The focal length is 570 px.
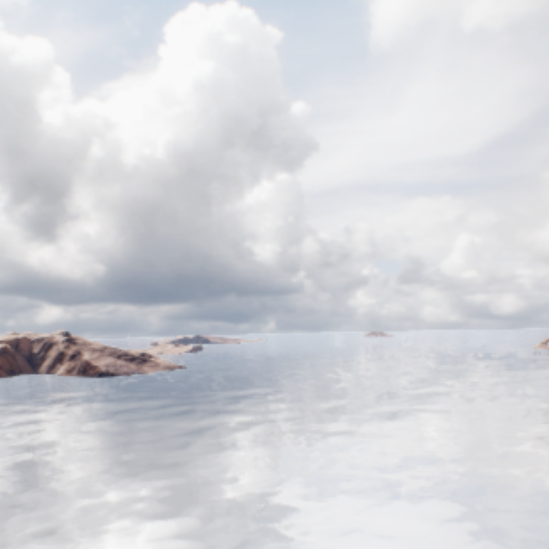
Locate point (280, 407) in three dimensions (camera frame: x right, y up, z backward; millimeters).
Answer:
(701, -18982, -76570)

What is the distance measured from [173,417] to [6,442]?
66.7 feet

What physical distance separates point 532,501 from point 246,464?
2138cm

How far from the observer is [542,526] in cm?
3120

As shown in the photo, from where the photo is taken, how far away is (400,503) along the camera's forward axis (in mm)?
35263

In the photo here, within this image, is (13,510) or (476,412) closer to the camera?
(13,510)

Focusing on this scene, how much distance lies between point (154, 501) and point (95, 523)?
4865 millimetres

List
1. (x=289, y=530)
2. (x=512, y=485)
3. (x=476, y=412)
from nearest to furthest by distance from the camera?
(x=289, y=530), (x=512, y=485), (x=476, y=412)

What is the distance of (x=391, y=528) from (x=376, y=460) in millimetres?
15622

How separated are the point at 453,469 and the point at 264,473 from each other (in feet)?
48.0

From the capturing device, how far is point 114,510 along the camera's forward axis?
34.4 meters

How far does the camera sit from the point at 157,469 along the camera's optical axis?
145 feet

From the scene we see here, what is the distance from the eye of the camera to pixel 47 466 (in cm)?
4602

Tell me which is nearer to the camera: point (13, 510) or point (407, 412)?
point (13, 510)

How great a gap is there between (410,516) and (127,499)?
1858 centimetres

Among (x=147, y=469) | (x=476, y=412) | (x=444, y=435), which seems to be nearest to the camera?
(x=147, y=469)

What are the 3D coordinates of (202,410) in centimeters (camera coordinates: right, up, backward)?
(-989, -1911, -7466)

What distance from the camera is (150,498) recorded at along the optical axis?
36937mm

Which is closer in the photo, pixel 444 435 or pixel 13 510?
pixel 13 510

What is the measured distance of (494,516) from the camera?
3295 cm

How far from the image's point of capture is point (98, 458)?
48.3 metres

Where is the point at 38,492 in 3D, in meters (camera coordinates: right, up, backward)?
(-17.03, -15.98, -38.26)

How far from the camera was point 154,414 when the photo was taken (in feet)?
238
